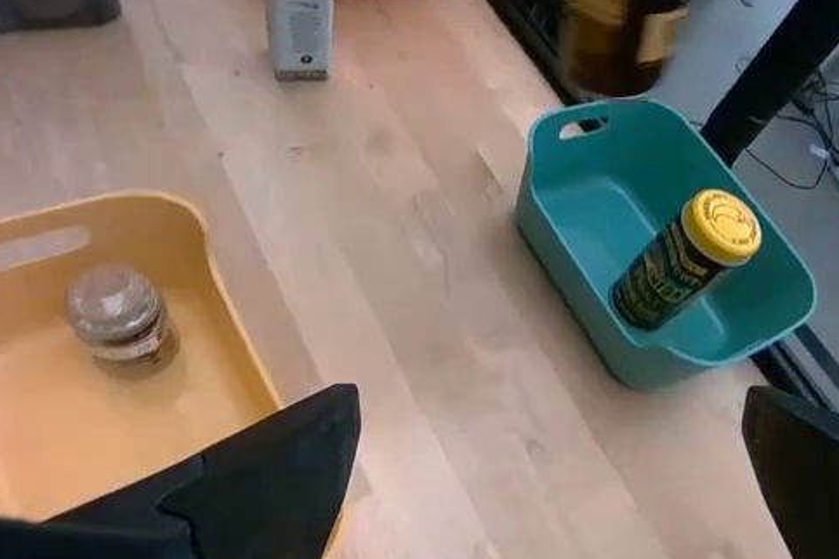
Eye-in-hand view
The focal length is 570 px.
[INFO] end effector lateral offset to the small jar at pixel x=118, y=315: 186 mm left
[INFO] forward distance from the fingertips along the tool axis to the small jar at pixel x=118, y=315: 144 mm
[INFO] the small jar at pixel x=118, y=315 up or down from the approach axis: down
